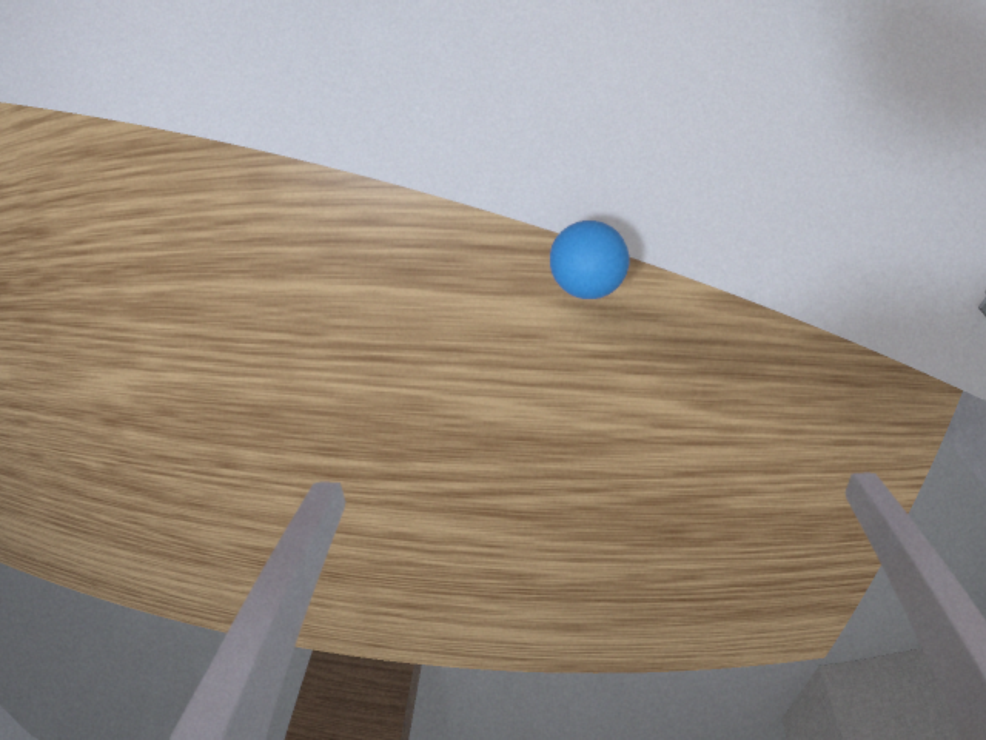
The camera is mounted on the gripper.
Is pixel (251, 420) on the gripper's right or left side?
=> left
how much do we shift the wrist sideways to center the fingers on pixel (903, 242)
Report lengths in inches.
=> 6.1 inches right
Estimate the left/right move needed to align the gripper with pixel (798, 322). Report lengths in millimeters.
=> 106 millimeters right
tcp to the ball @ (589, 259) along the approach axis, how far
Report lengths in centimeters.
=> 11.3 centimeters
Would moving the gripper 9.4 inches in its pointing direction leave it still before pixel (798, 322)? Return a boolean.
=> false
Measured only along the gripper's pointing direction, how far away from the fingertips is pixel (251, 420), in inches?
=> 5.8 inches
